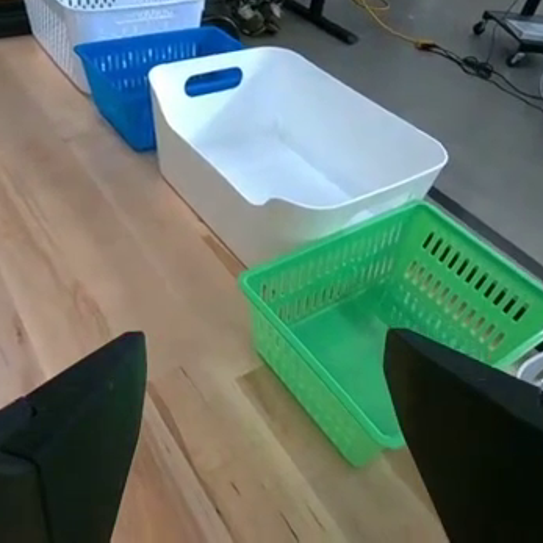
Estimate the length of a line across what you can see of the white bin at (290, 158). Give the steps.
True size ≈ 16.5 cm
Edges: (168, 181), (368, 99)
Size in the image = √((368 − 168)² + (181 − 99)²) = 216 px
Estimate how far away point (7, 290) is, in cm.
32.2
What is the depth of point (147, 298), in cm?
32.9
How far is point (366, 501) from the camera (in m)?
0.250
